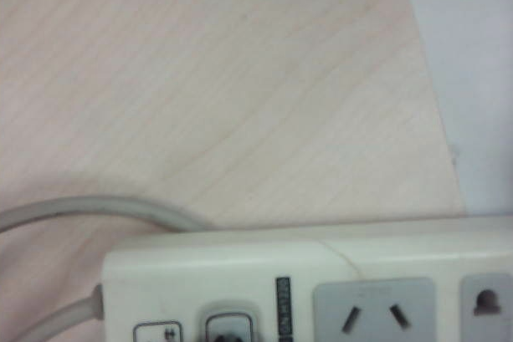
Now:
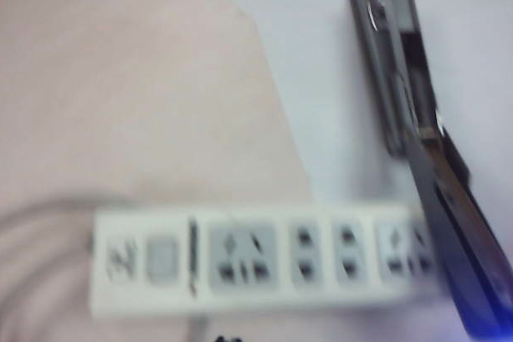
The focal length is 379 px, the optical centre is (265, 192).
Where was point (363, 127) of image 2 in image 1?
out of view
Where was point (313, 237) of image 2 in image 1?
[501, 300]
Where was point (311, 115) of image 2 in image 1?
[468, 37]
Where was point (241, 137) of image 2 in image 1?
[340, 80]
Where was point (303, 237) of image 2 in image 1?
[484, 301]
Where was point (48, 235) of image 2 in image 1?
[29, 252]
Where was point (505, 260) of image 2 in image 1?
out of view
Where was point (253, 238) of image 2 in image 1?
[395, 306]
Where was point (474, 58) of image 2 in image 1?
out of view
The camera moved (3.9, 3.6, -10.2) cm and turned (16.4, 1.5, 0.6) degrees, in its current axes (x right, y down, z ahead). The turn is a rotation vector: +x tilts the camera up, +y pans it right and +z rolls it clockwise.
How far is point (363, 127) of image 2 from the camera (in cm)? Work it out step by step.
Match in image 1: out of view, so can't triangulate
Depth by eye ≈ 25.4 cm
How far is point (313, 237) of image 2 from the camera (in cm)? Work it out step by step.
Match in image 1: (501, 300)
Lens distortion: small
Without the rotation = (501, 300) rotated by (-16.4, -1.5, -0.6) degrees = (520, 425)
Disparity in x = 520 − 313 = 207 px
Pixels from centre = 520 − 265 = 255 px
Depth = (focal length × move right − pixels from centre × move ahead) ÷ disparity = (379 × 3.9 − 255 × (-10.2)) ÷ 207 = (1478.1 − (-2601)) ÷ 207 = 4079.1 ÷ 207 = 19.7 cm
